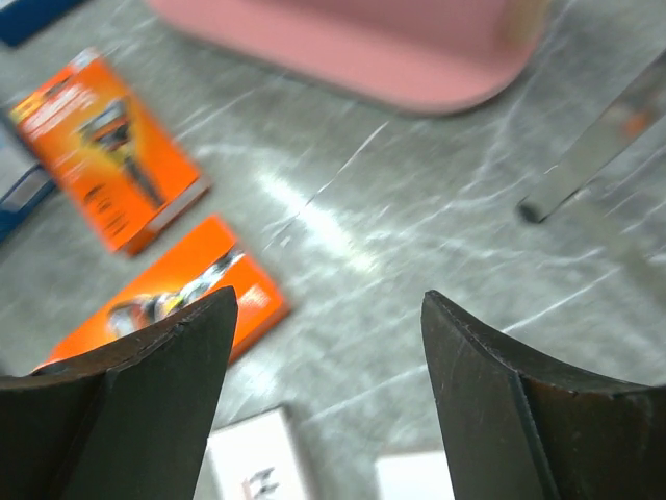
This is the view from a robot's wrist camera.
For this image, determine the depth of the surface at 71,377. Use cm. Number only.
6.7
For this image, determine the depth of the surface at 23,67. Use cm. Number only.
43.5
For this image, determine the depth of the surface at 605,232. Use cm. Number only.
31.7
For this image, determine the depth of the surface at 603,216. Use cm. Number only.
32.0
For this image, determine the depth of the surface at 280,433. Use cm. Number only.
28.3
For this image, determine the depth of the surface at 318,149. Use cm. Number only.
36.5
